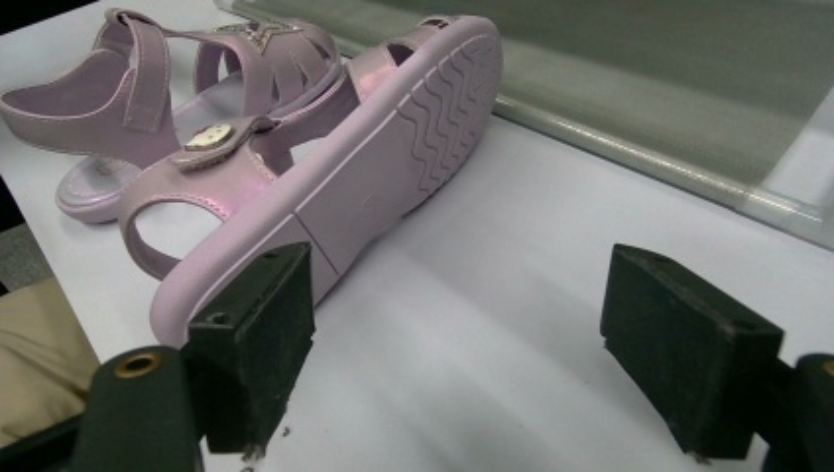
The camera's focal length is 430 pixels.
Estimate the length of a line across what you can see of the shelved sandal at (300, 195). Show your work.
Physical size ≈ 15.8 cm
Edges: (148, 272), (492, 100)
Size in the image = √((492 − 148)² + (272 − 100)²) = 385 px
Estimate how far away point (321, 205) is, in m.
0.139
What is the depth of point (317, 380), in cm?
15.0
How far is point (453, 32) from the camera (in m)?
0.157
